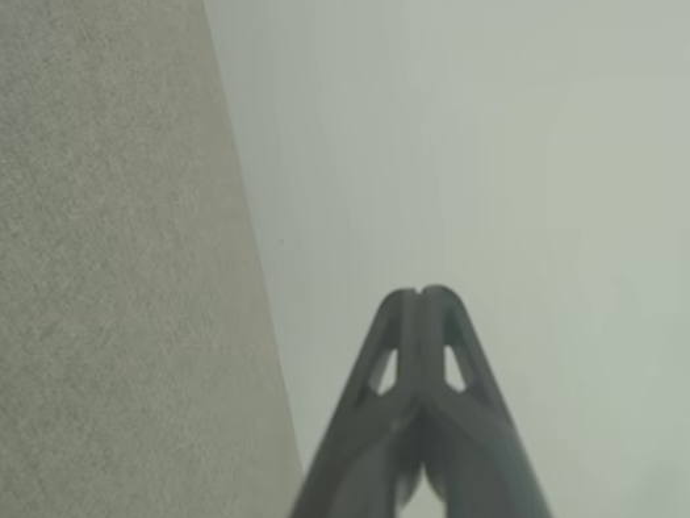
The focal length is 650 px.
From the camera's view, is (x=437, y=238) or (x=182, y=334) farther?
(x=437, y=238)

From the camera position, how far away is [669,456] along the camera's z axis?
81.8 centimetres

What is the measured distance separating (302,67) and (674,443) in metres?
0.670

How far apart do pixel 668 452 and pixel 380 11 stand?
0.679m

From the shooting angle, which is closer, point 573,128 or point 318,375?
point 573,128

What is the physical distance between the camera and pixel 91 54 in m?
0.239

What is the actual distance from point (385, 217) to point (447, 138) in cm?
11.0

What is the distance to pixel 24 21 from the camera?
0.206 m

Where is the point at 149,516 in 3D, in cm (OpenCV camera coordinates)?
(-7.9, 10.6, 27.7)

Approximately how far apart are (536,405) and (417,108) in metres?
0.424

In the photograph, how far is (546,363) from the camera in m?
0.762

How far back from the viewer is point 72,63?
0.229m

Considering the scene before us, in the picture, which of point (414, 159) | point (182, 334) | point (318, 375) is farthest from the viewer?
point (318, 375)

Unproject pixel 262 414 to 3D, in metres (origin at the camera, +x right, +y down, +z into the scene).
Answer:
(-0.050, 0.097, 0.411)

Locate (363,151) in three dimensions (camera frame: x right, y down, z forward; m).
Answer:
(0.019, -0.106, 0.641)

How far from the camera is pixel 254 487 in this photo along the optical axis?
396 mm

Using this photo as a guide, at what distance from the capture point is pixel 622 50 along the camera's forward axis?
545 mm

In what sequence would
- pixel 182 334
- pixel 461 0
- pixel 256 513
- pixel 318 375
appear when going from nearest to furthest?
1. pixel 182 334
2. pixel 256 513
3. pixel 461 0
4. pixel 318 375

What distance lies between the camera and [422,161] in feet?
2.090

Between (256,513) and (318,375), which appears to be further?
(318,375)

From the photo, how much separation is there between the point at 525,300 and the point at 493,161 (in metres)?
0.180

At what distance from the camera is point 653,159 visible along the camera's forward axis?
59.6cm

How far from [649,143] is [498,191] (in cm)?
15.5
